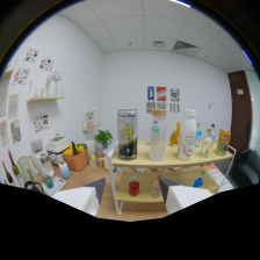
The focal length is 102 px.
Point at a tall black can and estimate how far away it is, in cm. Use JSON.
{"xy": [126, 134], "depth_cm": 25.9}
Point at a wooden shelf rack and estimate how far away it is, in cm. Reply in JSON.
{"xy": [168, 161], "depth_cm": 26.7}
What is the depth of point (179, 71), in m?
1.709
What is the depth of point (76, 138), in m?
1.215
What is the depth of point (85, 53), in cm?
108.7
